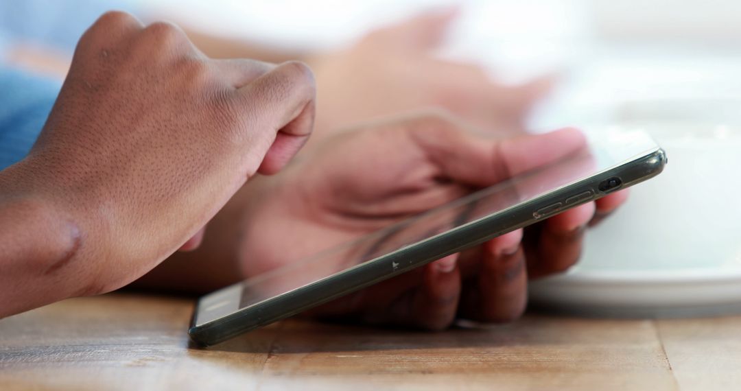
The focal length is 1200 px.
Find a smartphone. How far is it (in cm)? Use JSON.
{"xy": [429, 234], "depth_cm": 34.7}
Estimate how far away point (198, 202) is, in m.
0.33
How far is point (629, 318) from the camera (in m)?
0.39
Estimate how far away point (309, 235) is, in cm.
43.8
